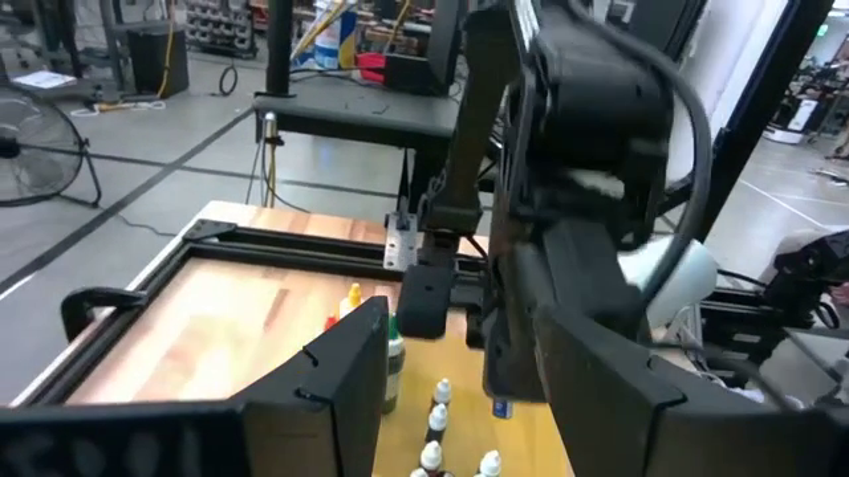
How distant is the cap @ x=431, y=452 from the gripper fingertips in inches? Round it. Spell it out.
Twelve inches.

How distant is the small bottle @ x=438, y=419 from the gripper fingertips in inches? Round it. Spell it out.
Thirteen inches.

